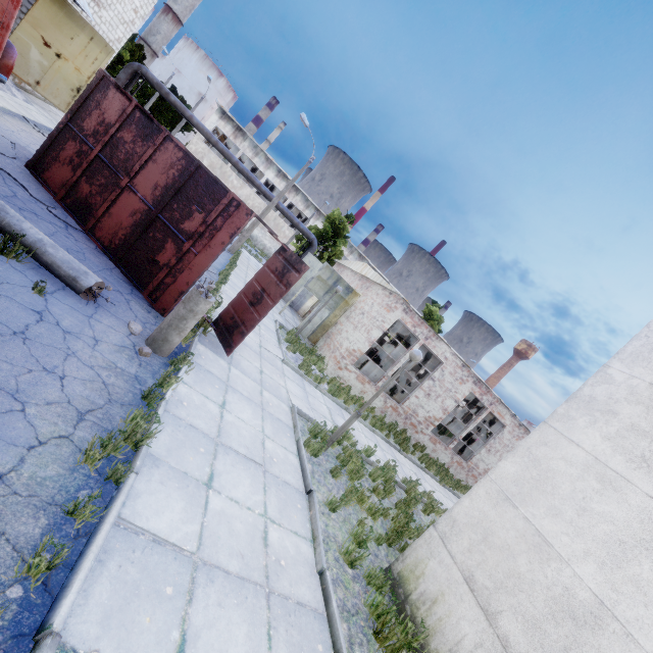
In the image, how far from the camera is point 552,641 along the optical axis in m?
3.91

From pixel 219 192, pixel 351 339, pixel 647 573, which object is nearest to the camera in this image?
pixel 647 573

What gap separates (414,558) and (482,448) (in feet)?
51.3

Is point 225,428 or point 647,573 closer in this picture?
point 647,573

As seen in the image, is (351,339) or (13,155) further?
(351,339)

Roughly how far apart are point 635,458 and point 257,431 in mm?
5956

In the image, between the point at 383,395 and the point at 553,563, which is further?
the point at 383,395

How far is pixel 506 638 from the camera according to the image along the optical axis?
4.21 metres

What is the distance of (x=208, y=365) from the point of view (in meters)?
7.24

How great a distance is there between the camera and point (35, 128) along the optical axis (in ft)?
37.7

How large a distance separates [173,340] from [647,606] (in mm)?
7350

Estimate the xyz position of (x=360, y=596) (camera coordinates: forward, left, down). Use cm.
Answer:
(499, -52, 413)

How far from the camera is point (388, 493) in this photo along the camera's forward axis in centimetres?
900

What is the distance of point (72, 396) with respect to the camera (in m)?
3.97

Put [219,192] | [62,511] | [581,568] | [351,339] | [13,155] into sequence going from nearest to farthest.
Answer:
[62,511], [581,568], [219,192], [13,155], [351,339]

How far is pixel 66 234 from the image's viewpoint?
7.15m

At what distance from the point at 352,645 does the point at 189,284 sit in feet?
22.1

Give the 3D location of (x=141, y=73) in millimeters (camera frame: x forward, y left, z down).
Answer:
(22016, 12487, -17028)

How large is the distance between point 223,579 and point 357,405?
1193 centimetres

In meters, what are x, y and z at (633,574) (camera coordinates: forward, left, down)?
(3.78, -3.55, 2.88)

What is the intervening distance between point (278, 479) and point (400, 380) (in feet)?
49.9

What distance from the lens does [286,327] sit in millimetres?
17328

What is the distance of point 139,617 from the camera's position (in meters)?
2.73
